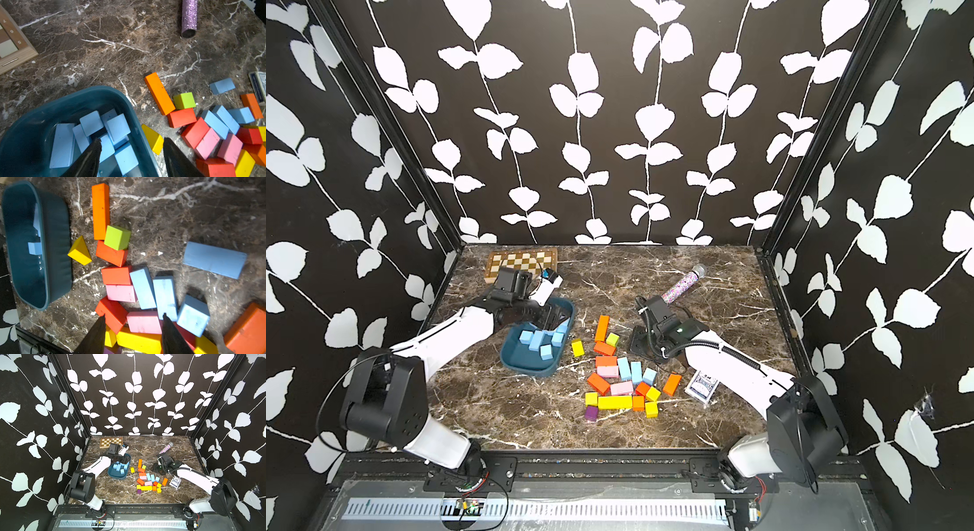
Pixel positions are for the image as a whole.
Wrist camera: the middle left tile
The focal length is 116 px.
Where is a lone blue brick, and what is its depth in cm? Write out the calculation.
Position in the image: (214, 260)
Endpoints: (211, 272), (217, 247)
Apparent span = sqrt((217 - 211)^2 + (272 - 247)^2) = 26 px
Physical span: about 2.9 cm
Distance = focal length * physical span / apparent span = 116 * 2.9 / 26 = 12.9 cm
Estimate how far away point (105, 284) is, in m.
0.223
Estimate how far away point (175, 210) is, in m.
0.164
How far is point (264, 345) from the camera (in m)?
0.128
